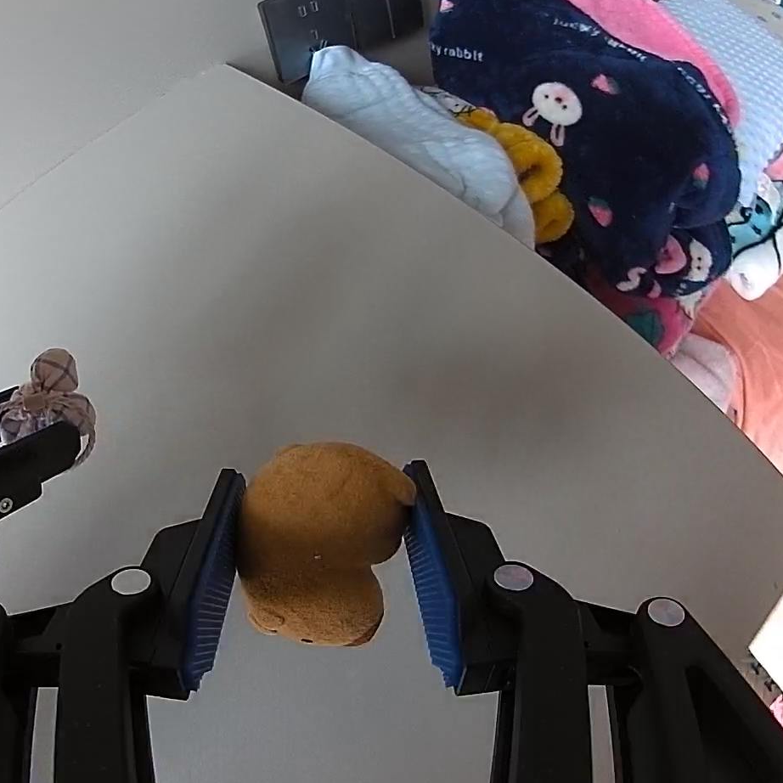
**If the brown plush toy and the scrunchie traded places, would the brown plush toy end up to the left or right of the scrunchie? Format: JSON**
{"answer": "left"}

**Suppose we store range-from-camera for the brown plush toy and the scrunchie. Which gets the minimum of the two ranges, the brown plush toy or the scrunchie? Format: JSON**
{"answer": "the brown plush toy"}

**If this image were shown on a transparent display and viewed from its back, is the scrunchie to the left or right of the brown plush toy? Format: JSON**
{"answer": "right"}

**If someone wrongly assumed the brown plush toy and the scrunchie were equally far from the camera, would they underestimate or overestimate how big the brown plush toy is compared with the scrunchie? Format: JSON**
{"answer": "overestimate"}

